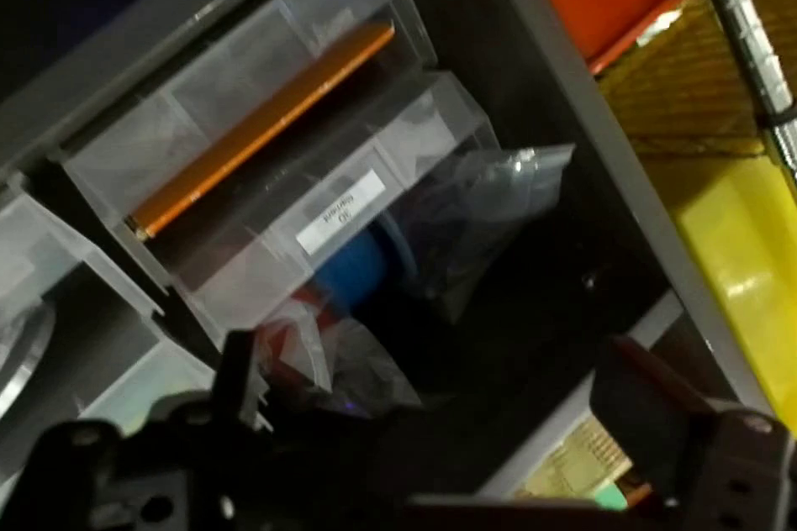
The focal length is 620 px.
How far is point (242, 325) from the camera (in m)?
0.455
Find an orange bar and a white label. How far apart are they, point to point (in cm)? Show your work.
Orange bar: at (266, 128), depth ≈ 41.6 cm
White label: at (340, 212), depth ≈ 46.5 cm
Gap across the image ≈ 7.2 cm
Depth gap = 46.5 - 41.6 = 4.9 cm
Straight-line distance = √(gap across the image² + depth gap²) = √(7.2² + 4.9²) = 8.7 cm
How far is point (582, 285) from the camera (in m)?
0.524
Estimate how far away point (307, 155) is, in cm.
49.2
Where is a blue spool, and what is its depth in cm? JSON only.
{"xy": [354, 270], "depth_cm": 56.7}
